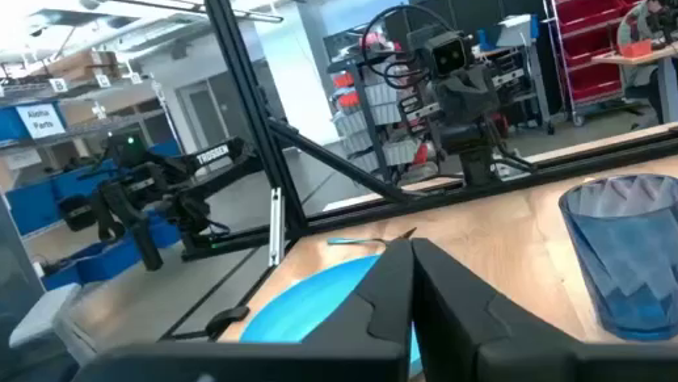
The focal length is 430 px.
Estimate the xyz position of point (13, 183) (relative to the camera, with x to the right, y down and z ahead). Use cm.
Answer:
(-227.4, -5.8, 308.8)

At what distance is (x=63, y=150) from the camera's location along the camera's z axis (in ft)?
11.201

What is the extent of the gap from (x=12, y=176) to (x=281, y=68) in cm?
286.3

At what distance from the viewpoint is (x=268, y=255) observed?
2.606 feet

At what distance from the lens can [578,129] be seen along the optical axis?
3.379m

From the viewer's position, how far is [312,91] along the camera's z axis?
16.322 ft

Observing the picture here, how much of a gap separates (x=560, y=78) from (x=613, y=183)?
12.211 ft

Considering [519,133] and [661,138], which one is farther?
[519,133]

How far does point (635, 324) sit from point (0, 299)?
1.706m

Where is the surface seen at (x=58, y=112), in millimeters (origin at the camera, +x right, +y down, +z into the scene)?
(-1832, -517, 2857)

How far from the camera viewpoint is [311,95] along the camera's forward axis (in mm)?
4994

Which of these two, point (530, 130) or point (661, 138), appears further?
point (530, 130)

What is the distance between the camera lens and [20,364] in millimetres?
1413

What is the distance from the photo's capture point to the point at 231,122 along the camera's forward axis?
4839 mm

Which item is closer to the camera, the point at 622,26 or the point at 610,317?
the point at 610,317

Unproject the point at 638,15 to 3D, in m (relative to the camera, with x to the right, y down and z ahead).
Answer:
(1.668, -0.981, 2.219)

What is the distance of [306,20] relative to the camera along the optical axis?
4.905 m

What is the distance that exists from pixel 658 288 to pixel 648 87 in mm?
2812

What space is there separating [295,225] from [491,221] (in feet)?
1.219

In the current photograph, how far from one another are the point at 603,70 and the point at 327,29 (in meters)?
2.912

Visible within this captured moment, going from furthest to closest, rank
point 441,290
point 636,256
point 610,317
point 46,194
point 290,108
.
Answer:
point 290,108 → point 46,194 → point 610,317 → point 636,256 → point 441,290

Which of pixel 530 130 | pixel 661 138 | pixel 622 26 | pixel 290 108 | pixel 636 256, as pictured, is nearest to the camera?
pixel 636 256

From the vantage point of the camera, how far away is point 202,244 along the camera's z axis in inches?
35.42
